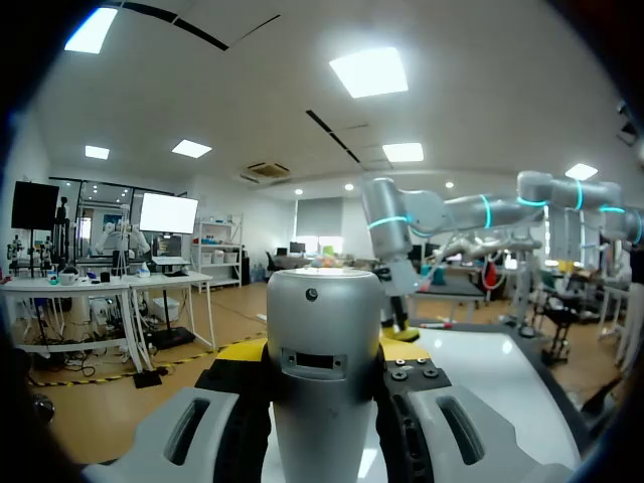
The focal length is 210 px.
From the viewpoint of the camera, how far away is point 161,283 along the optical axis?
1.248 meters

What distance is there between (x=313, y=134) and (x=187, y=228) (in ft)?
6.767

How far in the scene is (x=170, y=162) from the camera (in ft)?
10.225

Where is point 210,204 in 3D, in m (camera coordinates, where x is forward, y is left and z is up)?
(4.338, 2.687, 1.026)

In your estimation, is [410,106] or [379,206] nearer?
[379,206]

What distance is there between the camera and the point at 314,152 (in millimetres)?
3330

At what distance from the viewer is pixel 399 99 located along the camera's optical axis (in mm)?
1767

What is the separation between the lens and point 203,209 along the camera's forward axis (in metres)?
4.202

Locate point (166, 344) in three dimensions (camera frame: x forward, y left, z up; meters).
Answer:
(1.494, 1.575, -0.938)

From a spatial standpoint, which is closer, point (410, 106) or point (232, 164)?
point (410, 106)

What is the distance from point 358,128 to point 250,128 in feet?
4.855

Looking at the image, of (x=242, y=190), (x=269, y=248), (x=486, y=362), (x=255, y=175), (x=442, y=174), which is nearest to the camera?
(x=486, y=362)

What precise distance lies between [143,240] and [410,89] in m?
3.408

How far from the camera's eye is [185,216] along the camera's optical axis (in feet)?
5.857

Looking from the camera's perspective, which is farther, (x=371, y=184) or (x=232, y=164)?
(x=232, y=164)

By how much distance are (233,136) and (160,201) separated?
1.652 m

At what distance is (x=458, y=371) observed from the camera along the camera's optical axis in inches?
15.35

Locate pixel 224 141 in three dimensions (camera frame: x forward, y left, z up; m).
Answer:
(2.738, 1.589, 1.677)

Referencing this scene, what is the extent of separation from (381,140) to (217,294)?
402.7cm

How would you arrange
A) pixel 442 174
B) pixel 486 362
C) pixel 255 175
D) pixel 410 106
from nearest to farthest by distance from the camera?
pixel 486 362 → pixel 410 106 → pixel 442 174 → pixel 255 175

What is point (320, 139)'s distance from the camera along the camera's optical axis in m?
2.855

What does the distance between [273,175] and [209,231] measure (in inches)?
76.83

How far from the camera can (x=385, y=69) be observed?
128.6 cm
